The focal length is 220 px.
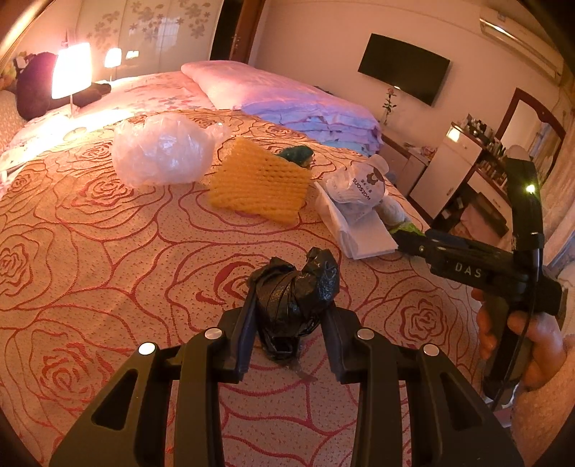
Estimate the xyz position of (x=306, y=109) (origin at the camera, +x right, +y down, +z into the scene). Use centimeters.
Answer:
(6.9, -48.0, 71.8)

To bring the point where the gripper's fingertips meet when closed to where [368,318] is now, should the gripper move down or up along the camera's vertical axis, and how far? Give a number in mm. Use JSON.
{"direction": "down", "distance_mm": 24}

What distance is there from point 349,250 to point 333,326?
0.098 m

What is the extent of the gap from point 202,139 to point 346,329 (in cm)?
17.7

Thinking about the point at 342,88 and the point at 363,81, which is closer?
the point at 363,81

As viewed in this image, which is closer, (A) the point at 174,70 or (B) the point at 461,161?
(B) the point at 461,161

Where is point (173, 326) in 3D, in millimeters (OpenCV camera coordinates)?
(-65, 49, 108)

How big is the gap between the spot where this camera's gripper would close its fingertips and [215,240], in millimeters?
68

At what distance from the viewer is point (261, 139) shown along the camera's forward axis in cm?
29.9

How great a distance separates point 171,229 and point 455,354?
0.270 meters

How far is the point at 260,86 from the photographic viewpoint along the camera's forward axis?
0.692 metres

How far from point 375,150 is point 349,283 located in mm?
1202

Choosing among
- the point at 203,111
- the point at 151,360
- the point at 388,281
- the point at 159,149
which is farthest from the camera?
the point at 203,111

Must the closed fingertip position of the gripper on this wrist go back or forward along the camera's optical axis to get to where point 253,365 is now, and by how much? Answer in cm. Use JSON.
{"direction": "back", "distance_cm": 2.3}

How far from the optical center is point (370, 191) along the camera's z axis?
0.171m

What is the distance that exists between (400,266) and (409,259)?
0.021 m

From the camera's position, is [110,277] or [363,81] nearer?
[110,277]

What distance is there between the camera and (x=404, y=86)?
57.82 inches

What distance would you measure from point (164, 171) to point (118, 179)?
70 mm

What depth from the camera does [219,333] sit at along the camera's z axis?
7.5 cm

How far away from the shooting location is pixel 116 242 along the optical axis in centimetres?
12.8

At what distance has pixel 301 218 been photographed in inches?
7.96

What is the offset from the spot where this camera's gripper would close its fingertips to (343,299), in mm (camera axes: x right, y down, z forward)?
(41, 9, 24)

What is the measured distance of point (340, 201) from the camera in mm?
179

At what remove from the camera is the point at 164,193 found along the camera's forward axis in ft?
0.573

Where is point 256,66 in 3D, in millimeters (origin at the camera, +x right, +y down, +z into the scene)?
(-587, -3268, 3245)

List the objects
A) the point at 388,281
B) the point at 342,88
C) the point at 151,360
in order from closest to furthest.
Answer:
the point at 151,360
the point at 388,281
the point at 342,88
